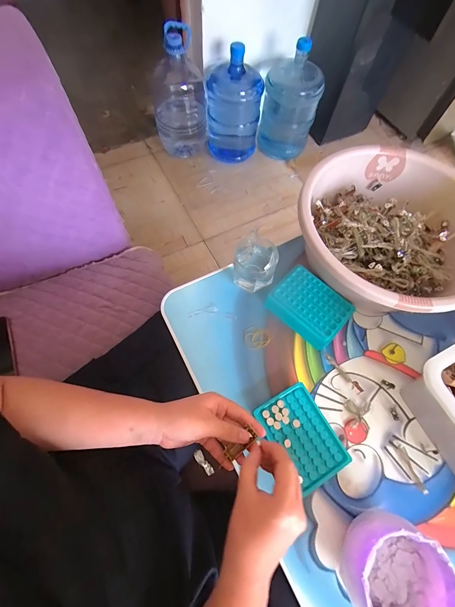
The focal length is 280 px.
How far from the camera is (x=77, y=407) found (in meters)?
0.34

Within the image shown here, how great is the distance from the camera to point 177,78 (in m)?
1.17

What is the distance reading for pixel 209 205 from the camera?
132.4cm

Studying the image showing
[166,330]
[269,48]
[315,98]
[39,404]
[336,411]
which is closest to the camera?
[39,404]

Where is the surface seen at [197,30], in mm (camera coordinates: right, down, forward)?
(-134, -1200, 1225)

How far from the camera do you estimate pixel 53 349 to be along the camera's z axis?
0.56 meters

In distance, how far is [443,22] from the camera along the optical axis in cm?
114.6

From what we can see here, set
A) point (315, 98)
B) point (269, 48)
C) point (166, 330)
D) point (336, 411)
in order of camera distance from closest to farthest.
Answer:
point (336, 411) < point (166, 330) < point (315, 98) < point (269, 48)

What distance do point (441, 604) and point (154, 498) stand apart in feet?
1.16

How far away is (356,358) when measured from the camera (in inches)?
19.50

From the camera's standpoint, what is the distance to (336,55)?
122.6 cm

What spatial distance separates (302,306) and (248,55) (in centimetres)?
149.0

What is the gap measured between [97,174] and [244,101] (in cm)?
87.9

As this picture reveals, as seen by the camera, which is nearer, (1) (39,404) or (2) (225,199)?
(1) (39,404)

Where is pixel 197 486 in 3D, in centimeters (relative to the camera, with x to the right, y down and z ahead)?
(-5.6, 33.7, 51.4)

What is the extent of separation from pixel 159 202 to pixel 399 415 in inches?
48.00

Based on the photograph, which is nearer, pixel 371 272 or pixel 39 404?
pixel 39 404

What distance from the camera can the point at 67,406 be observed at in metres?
0.34

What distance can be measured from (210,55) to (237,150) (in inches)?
16.18

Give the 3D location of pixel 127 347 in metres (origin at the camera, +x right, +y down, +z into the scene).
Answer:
(-0.180, 0.079, 0.499)

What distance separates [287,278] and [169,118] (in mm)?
1211

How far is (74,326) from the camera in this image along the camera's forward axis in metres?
0.57

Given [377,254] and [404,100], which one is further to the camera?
[404,100]
